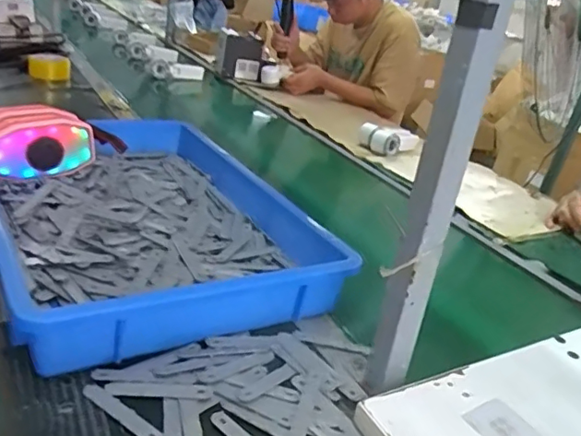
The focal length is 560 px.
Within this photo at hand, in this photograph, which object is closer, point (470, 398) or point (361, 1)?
point (470, 398)

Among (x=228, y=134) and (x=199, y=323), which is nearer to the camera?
(x=199, y=323)

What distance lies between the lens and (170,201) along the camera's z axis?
869mm

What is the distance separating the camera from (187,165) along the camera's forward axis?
98.7cm

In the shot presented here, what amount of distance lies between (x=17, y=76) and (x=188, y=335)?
3.823 ft

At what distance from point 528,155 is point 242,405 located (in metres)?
2.338

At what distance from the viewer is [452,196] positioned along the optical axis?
0.480 meters

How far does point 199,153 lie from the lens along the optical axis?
1.042 meters

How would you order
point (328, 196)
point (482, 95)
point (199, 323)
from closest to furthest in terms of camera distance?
point (482, 95)
point (199, 323)
point (328, 196)

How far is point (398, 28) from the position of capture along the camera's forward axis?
5.391 ft

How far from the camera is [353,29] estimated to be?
5.807 ft

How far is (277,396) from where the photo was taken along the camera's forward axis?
0.539 metres

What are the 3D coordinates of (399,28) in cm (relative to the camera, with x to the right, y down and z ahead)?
(33.0, -57.4, 164.7)

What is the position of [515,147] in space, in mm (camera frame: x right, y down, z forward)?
(1065, -332, 2588)

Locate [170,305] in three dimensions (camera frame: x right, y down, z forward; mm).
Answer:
(-114, 83, 537)

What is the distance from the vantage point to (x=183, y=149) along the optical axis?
3.450 ft

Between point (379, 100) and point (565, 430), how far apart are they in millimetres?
1335

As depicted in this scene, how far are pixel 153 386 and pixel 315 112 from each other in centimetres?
121.2

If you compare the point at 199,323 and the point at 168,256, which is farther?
the point at 168,256

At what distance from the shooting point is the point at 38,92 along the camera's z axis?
134.5 cm

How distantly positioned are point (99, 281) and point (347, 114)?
3.567 feet

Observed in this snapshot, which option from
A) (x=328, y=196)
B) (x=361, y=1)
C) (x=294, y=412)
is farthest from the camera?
(x=328, y=196)
